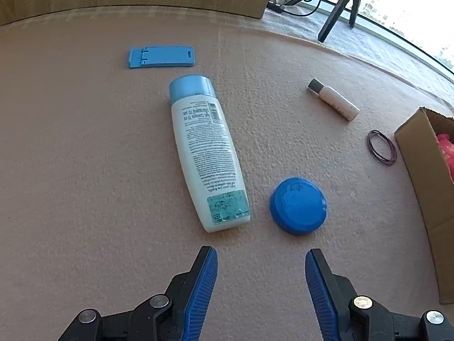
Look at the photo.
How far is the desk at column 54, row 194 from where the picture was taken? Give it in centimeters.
approximately 15.3cm

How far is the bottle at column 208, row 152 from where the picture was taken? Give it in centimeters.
approximately 18.6cm

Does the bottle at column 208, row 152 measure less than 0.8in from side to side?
no

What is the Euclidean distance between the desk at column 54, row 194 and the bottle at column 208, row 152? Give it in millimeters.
approximately 135mm

